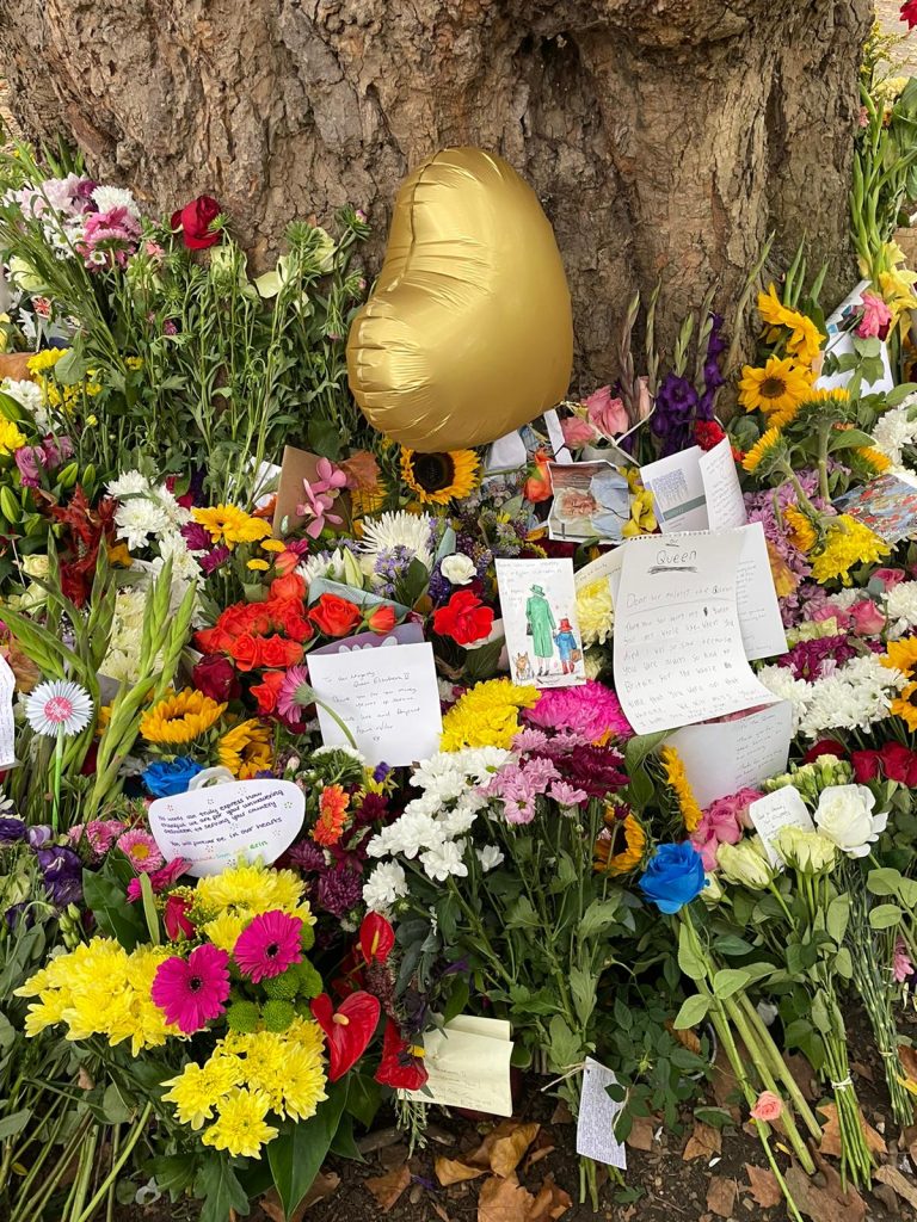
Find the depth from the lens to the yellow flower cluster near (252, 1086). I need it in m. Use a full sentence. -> The yellow flower cluster near (252, 1086) sits 1.12 metres from the camera.
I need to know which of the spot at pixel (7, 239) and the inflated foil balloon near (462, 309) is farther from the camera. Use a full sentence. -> Comparing the inflated foil balloon near (462, 309) and the spot at pixel (7, 239), the more distant object is the spot at pixel (7, 239).
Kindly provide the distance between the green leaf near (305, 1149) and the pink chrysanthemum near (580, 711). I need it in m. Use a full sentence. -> The actual distance between the green leaf near (305, 1149) and the pink chrysanthemum near (580, 711) is close to 0.56 metres.
